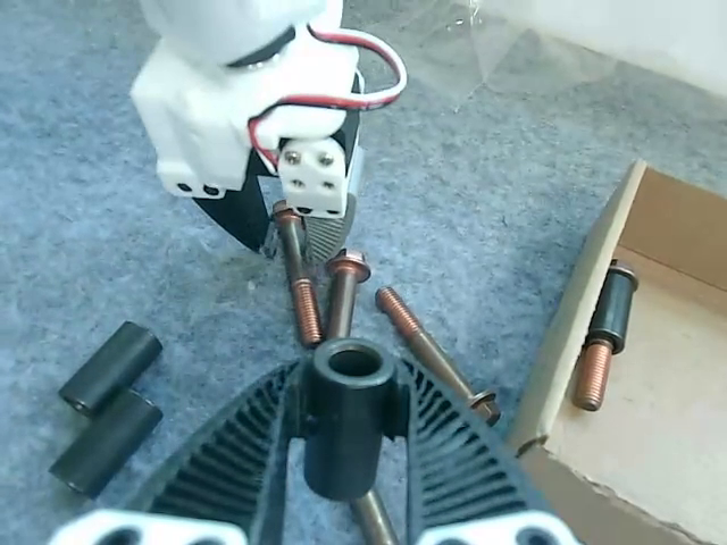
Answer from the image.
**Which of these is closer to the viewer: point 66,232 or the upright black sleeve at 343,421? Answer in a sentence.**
The upright black sleeve at 343,421 sits closer.

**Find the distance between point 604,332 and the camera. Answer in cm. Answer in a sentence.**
I'd estimate 21.7 cm.

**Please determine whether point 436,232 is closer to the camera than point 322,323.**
No

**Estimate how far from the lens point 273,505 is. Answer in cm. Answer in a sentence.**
I'd say 8.5 cm.

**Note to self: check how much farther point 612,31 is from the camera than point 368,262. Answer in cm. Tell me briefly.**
Roughly 14.2 cm farther from the camera.

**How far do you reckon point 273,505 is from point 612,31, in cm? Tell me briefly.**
~42.7 cm

